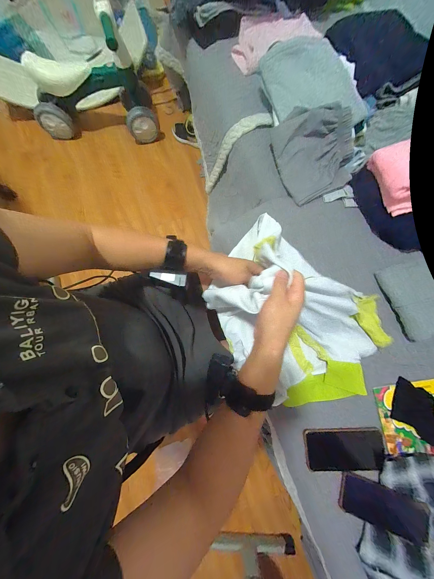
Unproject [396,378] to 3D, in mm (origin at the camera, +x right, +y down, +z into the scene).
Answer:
(422, 210, 455)

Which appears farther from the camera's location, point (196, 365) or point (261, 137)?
point (261, 137)

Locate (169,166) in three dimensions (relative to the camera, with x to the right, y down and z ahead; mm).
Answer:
(-264, -679, 1071)

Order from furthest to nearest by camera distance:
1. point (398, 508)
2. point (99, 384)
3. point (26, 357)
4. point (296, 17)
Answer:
1. point (296, 17)
2. point (398, 508)
3. point (99, 384)
4. point (26, 357)

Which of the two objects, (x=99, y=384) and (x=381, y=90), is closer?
(x=99, y=384)

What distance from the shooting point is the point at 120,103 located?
1.12m

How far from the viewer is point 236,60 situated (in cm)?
62.1

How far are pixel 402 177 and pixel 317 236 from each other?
18.8cm

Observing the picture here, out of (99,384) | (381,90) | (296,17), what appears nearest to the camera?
(99,384)

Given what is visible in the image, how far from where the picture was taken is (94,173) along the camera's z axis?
3.609 feet

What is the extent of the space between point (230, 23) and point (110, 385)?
104.0 cm

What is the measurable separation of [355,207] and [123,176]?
1.12 metres

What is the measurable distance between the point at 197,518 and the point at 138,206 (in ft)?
3.71

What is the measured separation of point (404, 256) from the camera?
0.50 metres

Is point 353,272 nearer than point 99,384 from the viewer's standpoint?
No

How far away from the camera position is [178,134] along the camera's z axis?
1.05 m

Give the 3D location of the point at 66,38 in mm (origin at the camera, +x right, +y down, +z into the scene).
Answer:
(-824, -1380, 1063)

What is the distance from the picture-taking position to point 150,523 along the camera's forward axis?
20.5 centimetres

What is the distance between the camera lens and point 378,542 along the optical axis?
0.38 meters

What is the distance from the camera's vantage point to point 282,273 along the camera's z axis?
30.1cm

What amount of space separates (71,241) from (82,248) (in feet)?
0.06

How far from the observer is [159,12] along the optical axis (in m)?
1.16

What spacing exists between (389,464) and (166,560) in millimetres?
489
